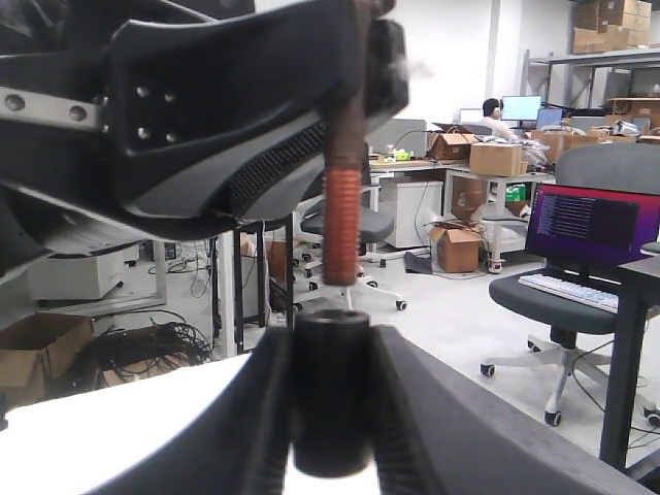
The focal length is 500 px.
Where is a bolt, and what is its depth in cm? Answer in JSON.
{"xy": [17, 102], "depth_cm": 13.4}
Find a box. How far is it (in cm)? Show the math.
Position in the image: (500, 160)
Opposite edges: (470, 159), (521, 159)
Size in pixels = 521 - 470 = 51 px
True size ~ 33.5 cm
Distance = focal length * true size / size in pixels = 500 * 33.5 / 51 = 328.4 cm
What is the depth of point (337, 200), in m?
0.108
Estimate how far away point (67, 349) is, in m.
1.938
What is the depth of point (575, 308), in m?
1.742
